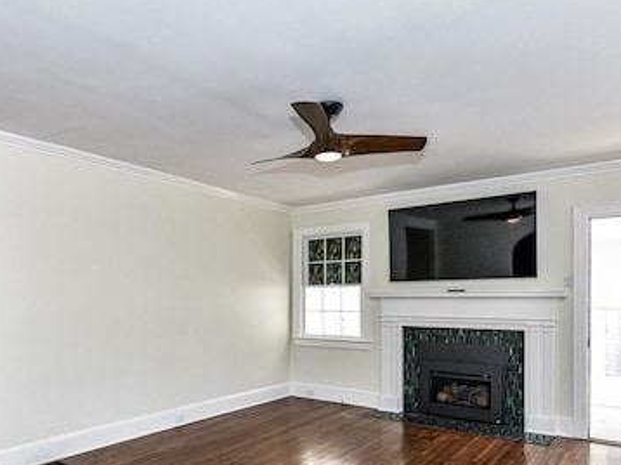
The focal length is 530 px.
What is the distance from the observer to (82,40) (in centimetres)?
253

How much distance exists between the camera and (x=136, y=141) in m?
4.12

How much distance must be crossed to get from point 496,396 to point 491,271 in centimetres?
128

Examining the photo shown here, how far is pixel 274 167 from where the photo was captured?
16.6ft

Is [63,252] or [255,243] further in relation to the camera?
[255,243]

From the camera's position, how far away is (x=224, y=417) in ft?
18.2

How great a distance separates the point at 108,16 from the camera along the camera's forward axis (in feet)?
7.68

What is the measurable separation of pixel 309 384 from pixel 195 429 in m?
2.08

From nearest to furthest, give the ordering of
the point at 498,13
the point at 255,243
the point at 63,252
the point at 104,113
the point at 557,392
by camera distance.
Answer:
the point at 498,13
the point at 104,113
the point at 63,252
the point at 557,392
the point at 255,243

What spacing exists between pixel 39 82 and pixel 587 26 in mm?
2782

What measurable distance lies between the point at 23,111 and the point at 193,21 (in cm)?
168

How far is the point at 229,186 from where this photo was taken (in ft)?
19.0

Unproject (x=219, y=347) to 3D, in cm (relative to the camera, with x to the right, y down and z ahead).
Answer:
(-103, 129, 575)

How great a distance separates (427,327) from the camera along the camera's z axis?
19.9ft

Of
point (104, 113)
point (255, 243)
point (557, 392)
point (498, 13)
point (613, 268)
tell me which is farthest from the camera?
point (613, 268)

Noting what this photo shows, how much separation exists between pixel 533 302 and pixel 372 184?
1974mm

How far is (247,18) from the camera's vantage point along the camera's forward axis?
243 cm

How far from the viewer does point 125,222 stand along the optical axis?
4758 mm

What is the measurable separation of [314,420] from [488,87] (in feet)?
12.0

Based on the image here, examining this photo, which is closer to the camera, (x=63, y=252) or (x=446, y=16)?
(x=446, y=16)

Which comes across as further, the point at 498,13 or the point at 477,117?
the point at 477,117

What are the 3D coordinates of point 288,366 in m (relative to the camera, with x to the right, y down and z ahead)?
(-0.30, 1.78, 6.88)

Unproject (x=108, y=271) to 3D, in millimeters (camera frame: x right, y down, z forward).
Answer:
(-1820, 346, 4549)
